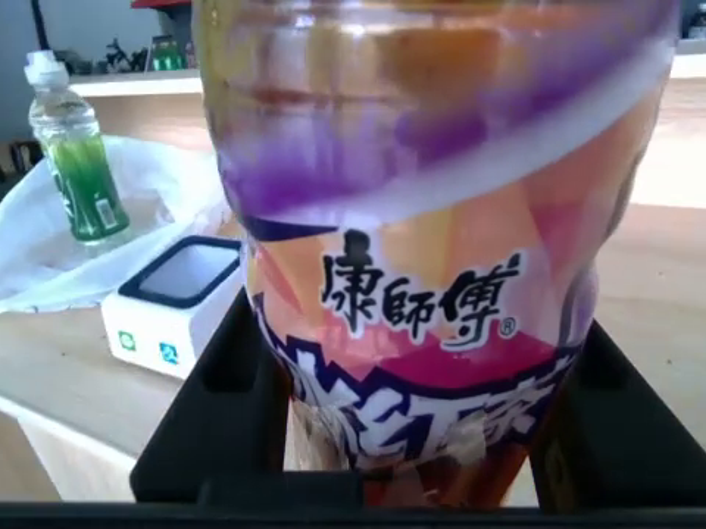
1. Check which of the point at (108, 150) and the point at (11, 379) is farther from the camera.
the point at (108, 150)
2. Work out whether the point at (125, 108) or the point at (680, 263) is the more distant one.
the point at (125, 108)
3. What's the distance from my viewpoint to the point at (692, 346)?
337 mm
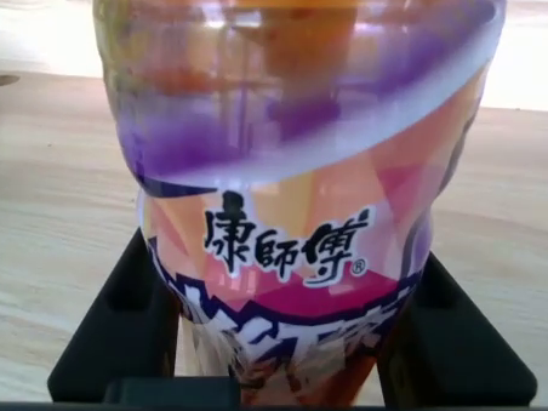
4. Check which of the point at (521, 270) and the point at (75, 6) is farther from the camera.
the point at (75, 6)
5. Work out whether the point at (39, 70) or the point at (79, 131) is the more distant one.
the point at (39, 70)
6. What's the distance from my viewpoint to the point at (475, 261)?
266 mm
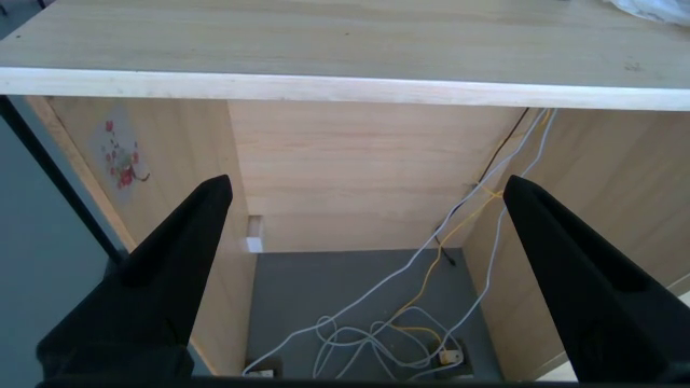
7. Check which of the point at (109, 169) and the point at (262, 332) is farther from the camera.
the point at (262, 332)
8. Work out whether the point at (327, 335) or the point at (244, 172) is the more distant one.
the point at (327, 335)
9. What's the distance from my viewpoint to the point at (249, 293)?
1209 mm
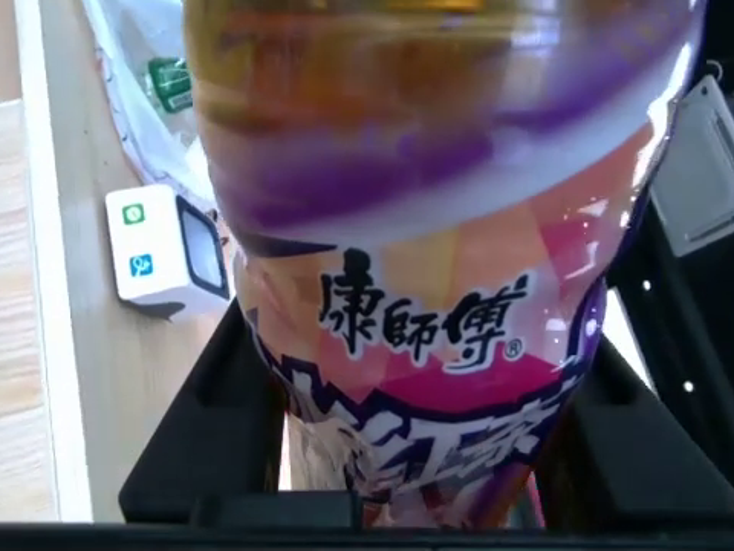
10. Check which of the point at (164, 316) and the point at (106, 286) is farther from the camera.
the point at (164, 316)
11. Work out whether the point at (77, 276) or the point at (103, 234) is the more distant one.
the point at (103, 234)
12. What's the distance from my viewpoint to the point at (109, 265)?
392 mm
